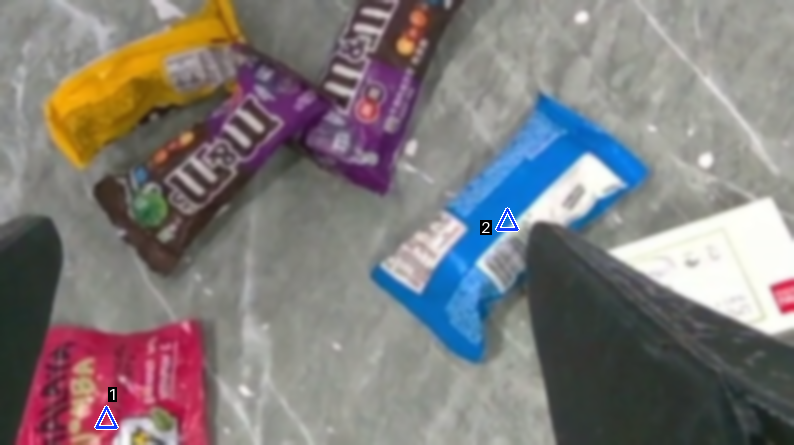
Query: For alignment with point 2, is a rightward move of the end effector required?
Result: yep
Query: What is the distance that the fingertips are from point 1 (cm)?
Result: 29.8 centimeters
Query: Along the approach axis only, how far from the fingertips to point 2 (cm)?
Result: 14.0 centimeters
